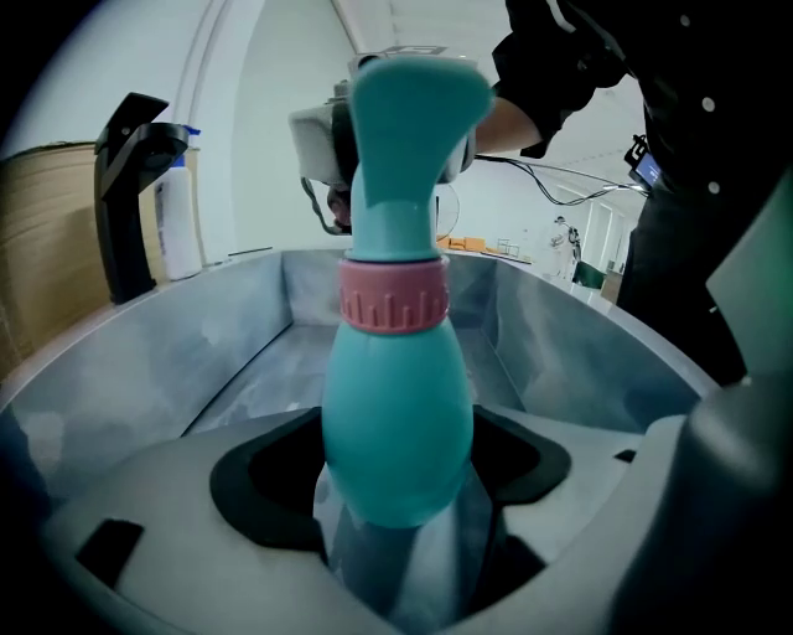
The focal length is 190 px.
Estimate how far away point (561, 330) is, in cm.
13.1
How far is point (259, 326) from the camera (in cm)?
23.4
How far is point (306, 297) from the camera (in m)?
0.30
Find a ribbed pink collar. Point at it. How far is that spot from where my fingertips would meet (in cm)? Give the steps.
Where the fingertips would meet: pixel (409, 402), depth ≈ 11.0 cm
Ribbed pink collar: pixel (392, 294), depth ≈ 5.0 cm
Ahead = object depth − fingertip depth = 5.0 − 11.0 = -6.0 cm
Right of the fingertips ≈ -0.9 cm
Down from the fingertips ≈ -5.9 cm
Distance = √(ahead² + right² + down²) = √((-6.0)² + (-0.9)² + (-5.9)²) = 8.5 cm
